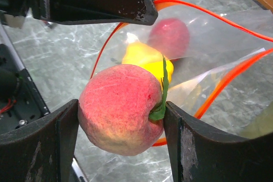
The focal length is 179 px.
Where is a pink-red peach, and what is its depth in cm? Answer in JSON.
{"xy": [120, 108], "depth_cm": 11.5}
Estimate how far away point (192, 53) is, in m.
0.34
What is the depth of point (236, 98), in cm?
31.3
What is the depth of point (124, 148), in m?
0.12
